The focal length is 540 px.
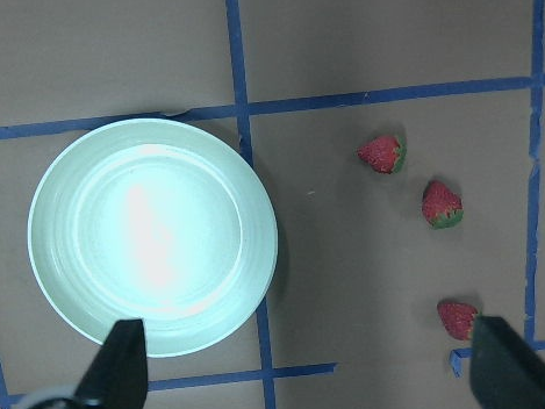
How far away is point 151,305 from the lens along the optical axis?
0.465m

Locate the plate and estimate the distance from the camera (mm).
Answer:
(151, 237), 453 mm

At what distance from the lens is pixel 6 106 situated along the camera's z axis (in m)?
0.427

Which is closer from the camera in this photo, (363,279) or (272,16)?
(272,16)

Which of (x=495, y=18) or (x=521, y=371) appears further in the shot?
(x=495, y=18)

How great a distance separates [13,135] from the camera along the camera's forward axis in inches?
17.04

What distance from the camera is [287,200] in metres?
0.456

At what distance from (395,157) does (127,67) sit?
8.69 inches

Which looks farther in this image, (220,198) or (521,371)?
(220,198)

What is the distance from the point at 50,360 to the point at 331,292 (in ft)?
0.843

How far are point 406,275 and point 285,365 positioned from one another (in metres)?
0.135

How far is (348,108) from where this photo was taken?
17.30 inches

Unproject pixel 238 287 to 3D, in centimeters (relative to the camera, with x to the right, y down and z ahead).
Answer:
(-2.8, 7.0, 45.9)

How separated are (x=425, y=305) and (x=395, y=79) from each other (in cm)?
19.9

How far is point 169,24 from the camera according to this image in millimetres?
418

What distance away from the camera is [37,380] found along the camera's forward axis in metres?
0.487

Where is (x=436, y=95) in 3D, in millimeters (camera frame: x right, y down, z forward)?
(132, -88, 440)

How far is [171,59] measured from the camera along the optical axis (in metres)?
0.424
